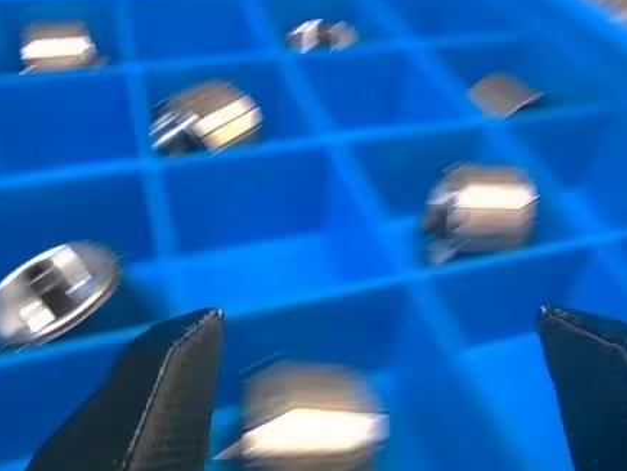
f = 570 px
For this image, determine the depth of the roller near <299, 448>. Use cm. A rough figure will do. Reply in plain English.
Around 11cm.
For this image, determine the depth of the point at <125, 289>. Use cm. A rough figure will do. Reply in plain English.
Around 14cm.
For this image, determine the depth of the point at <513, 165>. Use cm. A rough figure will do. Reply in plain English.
Around 18cm.
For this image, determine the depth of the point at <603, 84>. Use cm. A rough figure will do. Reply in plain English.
Around 20cm.
